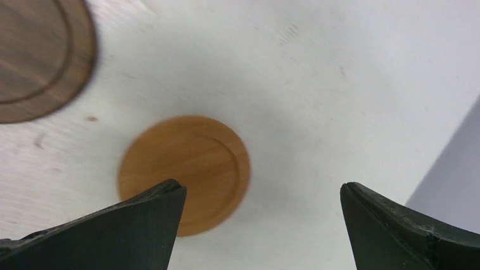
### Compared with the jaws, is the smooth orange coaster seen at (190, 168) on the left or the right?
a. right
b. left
b

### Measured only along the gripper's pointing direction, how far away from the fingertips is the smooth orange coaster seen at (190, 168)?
3.1 centimeters

